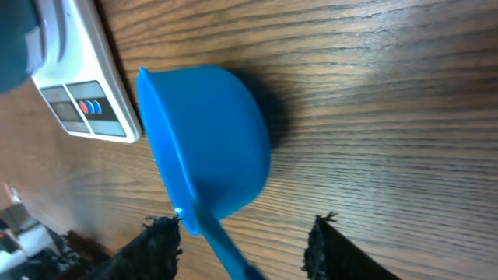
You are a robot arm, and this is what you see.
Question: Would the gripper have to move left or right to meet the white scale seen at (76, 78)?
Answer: left

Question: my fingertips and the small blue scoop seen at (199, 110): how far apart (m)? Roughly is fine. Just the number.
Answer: 0.05

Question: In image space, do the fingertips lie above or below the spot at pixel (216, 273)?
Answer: above

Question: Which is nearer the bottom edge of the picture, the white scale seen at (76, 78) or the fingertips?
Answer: the fingertips

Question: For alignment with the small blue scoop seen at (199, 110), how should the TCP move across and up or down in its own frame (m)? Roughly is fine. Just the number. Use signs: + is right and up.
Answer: (-0.02, 0.04)

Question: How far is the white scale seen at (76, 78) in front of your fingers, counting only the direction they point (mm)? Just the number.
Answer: 155

